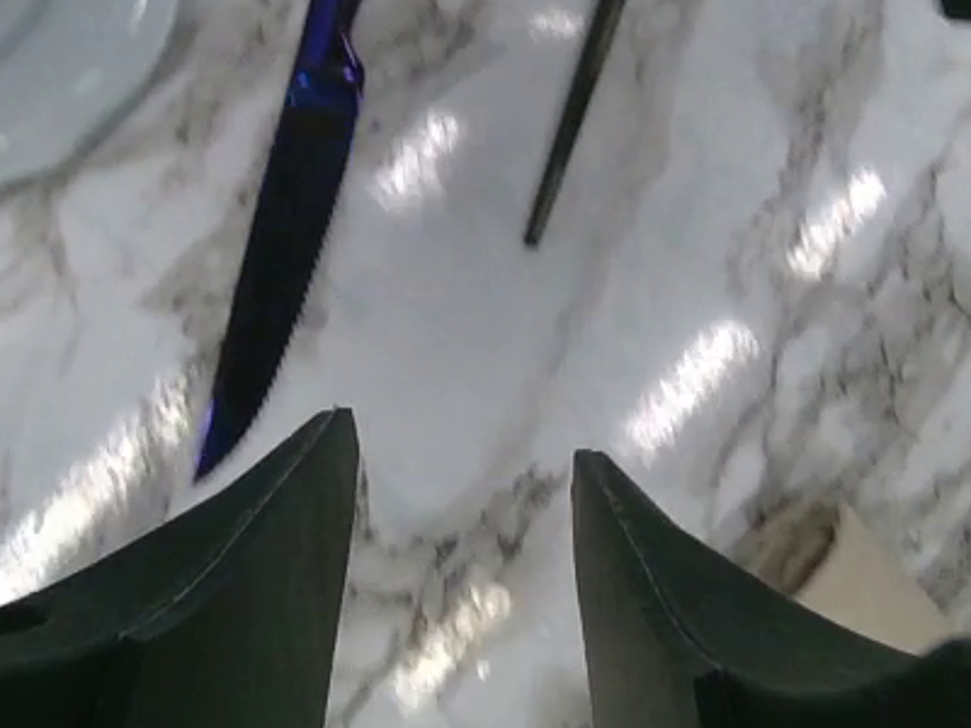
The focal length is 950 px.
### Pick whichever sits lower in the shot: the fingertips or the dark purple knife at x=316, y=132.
The fingertips.

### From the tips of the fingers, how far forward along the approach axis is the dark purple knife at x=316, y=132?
12.3 cm.

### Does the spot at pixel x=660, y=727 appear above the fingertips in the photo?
No.

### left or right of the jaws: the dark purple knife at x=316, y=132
Left.

